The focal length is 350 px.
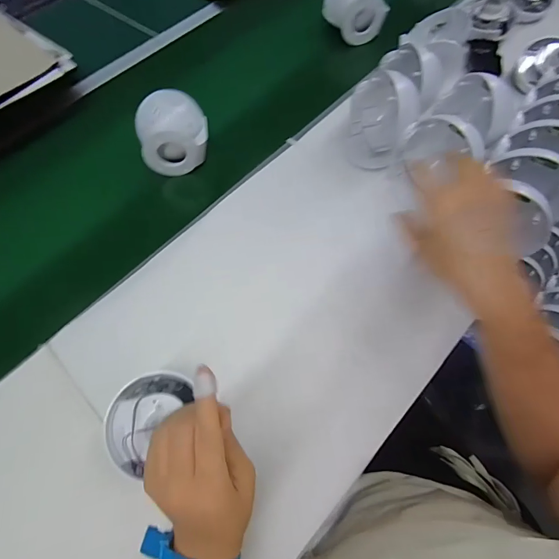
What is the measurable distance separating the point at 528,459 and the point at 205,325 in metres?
0.379

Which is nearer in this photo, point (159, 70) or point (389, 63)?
point (389, 63)

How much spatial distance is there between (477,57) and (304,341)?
641 mm

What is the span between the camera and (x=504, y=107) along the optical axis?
0.476m

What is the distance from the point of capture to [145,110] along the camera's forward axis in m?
0.519

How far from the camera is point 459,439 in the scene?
65.2 cm

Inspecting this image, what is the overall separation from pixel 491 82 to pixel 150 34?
692mm

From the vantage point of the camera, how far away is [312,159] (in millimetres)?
575

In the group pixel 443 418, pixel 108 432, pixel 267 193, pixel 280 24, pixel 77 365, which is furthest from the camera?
pixel 280 24

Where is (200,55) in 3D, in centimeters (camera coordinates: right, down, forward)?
(-17.3, -48.9, 74.5)

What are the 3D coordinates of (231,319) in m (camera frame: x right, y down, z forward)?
(-0.067, 0.055, 0.487)

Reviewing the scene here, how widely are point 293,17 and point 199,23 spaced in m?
0.207

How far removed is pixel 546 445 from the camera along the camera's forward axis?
1.134 ft

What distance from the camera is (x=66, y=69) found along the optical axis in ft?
2.008

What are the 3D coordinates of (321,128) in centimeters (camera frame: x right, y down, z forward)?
(7.0, -25.8, 59.5)

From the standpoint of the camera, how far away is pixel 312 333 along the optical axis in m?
0.486

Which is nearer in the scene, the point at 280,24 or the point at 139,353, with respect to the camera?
the point at 139,353

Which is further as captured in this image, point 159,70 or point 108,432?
point 159,70

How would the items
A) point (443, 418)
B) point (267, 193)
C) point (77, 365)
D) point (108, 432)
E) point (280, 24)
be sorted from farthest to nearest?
point (280, 24) → point (443, 418) → point (267, 193) → point (77, 365) → point (108, 432)

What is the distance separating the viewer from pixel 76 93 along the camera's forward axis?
0.651 m

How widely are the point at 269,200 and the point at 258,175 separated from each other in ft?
0.175

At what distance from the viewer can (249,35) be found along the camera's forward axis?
748 mm

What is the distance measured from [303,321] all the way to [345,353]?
7.0 centimetres
